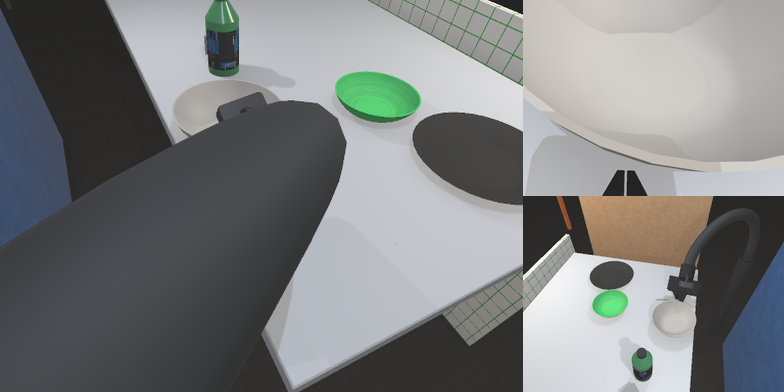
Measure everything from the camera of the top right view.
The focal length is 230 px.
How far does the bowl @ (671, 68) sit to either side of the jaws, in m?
right 0.033 m
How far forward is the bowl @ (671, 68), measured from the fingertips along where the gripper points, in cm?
7.2 cm
